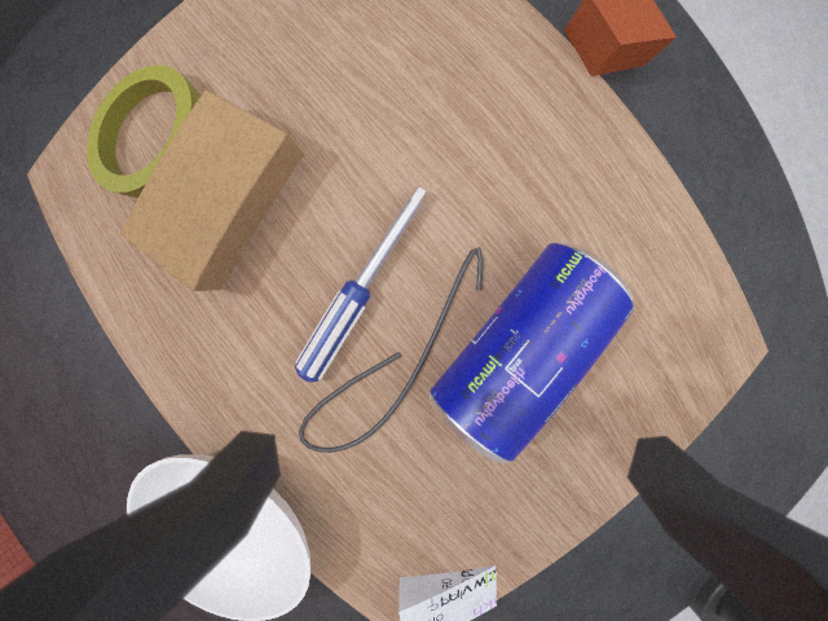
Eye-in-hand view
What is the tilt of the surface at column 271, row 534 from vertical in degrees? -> roughly 84°
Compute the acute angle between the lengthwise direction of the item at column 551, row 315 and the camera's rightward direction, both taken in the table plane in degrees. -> roughly 51°
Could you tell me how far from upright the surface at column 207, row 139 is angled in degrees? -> roughly 90°
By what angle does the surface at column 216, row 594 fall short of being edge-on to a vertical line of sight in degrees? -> roughly 24°
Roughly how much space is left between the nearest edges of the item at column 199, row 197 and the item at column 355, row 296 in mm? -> roughly 72 mm
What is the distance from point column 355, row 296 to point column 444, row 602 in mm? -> roughly 238 mm
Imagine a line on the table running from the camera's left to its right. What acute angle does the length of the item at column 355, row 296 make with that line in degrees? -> roughly 57°
